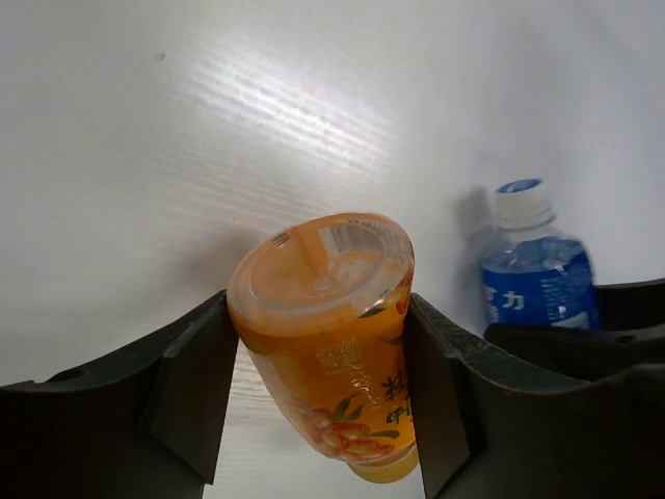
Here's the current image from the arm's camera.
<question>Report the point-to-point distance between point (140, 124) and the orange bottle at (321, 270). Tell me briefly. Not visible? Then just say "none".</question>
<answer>Best guess: 9.5 centimetres.</answer>
